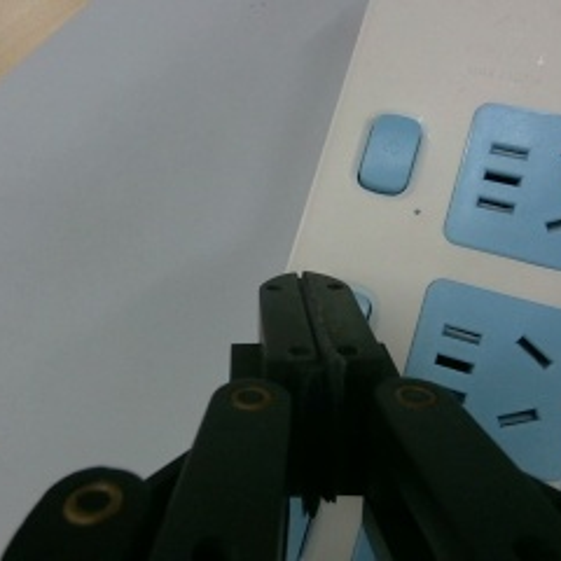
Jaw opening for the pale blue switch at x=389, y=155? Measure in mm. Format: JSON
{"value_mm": 11}
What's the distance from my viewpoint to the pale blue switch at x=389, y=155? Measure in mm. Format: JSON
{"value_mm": 117}
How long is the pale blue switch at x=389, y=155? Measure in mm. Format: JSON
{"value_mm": 18}
